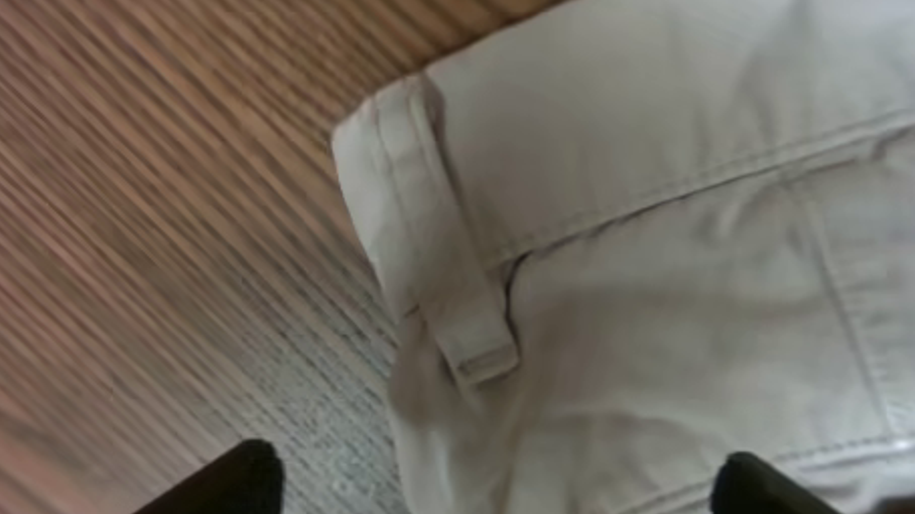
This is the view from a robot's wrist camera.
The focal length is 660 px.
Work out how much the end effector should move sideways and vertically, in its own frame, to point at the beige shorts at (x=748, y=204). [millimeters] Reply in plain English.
In the end effector's frame, pointing the fingers straight at the beige shorts at (x=748, y=204) calls for a shift of 49mm to the right and 24mm up.
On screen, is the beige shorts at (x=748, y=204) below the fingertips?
No.
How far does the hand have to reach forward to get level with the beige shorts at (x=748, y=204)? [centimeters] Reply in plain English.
Ignoring sideways offset, the beige shorts at (x=748, y=204) is ahead of the fingertips along the approach axis by 4.8cm.
